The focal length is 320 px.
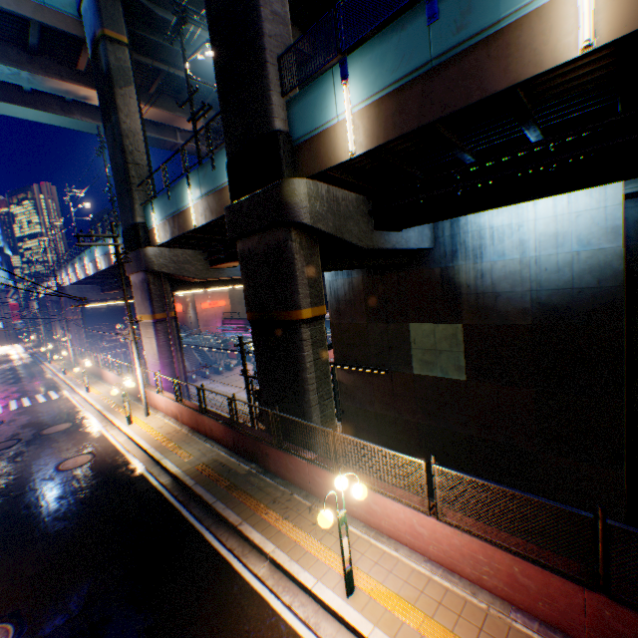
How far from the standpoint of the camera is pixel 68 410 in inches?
790

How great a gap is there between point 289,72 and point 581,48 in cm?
827

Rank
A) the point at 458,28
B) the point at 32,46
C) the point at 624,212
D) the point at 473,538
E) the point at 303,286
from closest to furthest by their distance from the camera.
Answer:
the point at 473,538, the point at 458,28, the point at 303,286, the point at 624,212, the point at 32,46

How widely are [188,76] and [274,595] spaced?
798 inches

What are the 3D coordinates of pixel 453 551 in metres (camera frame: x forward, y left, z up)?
(6.20, -2.60, -4.52)

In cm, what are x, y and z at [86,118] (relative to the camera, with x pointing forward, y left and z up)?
(2962, 2162, 1865)

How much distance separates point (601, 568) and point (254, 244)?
11446mm

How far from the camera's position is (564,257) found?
13094mm

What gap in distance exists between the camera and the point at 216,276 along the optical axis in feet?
75.4

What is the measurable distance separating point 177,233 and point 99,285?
34.9m

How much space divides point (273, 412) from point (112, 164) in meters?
21.2

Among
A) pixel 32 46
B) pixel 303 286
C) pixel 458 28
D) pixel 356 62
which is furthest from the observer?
pixel 32 46

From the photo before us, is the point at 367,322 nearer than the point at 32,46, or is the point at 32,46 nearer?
the point at 367,322

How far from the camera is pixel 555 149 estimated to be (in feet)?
28.2

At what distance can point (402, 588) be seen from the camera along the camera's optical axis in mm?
6098

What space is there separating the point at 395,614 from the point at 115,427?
52.2 ft

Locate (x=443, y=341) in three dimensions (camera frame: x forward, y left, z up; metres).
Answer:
(17.27, -6.72, -1.21)

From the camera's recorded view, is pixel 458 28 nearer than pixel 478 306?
Yes

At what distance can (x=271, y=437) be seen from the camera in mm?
10680

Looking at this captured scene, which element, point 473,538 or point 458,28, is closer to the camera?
point 473,538

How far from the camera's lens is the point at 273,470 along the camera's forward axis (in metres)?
10.2

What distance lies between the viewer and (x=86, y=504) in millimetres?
10188

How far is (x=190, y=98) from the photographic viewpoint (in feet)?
50.4
